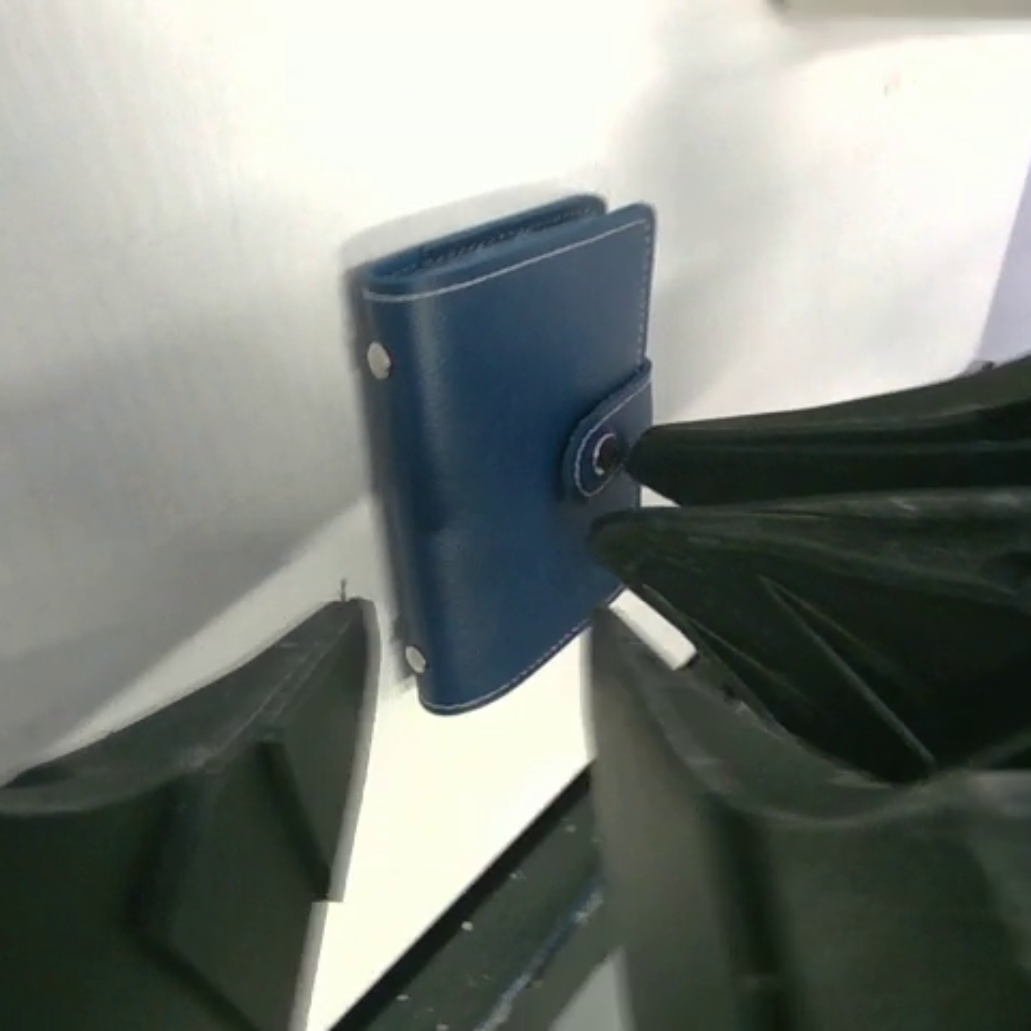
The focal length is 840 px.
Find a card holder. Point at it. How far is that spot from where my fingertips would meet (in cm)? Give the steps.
Where the fingertips would meet: at (472, 608), depth ≈ 15.0 cm
Card holder: at (507, 366), depth ≈ 16.9 cm
Forward = object depth - fingertip depth = 16.9 - 15.0 = 1.9 cm
Right of the fingertips ≈ 0.7 cm
Down from the fingertips ≈ -4.7 cm
Distance = √(forward² + right² + down²) = √(1.9² + 0.7² + (-4.7)²) = 5.1 cm
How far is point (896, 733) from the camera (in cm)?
16.6
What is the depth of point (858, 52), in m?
0.272
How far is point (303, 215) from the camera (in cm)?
13.6
